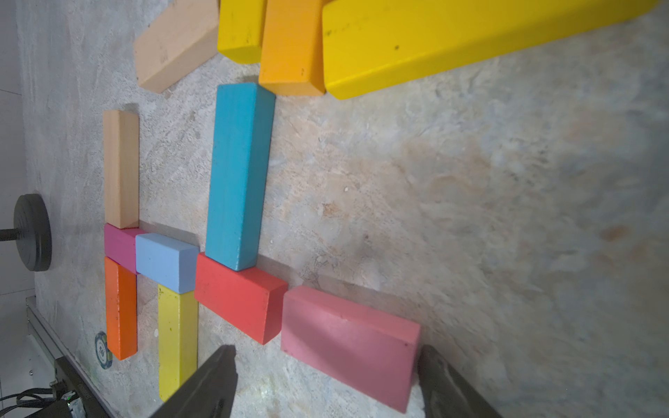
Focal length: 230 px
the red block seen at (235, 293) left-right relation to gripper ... Left.
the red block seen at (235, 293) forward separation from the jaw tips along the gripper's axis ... 4 centimetres.
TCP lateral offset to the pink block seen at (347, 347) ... 1 centimetre right.
